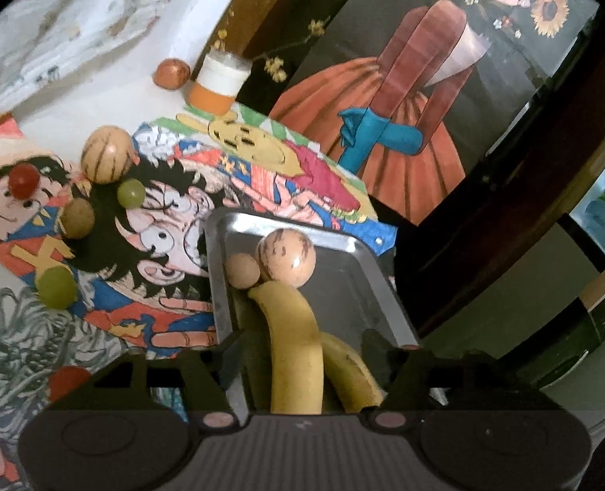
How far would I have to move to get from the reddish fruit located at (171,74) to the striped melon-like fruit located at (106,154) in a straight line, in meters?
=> Roughly 0.327 meters.
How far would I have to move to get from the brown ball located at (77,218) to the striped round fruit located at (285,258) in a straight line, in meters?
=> Roughly 0.161 meters.
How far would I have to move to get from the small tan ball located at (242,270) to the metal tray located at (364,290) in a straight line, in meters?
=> Roughly 0.150 meters.
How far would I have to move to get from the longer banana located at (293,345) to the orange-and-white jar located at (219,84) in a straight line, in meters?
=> Roughly 0.426 meters.
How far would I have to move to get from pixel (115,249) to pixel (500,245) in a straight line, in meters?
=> Roughly 0.911 meters.
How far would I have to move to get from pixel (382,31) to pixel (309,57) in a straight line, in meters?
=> Roughly 0.208 meters.
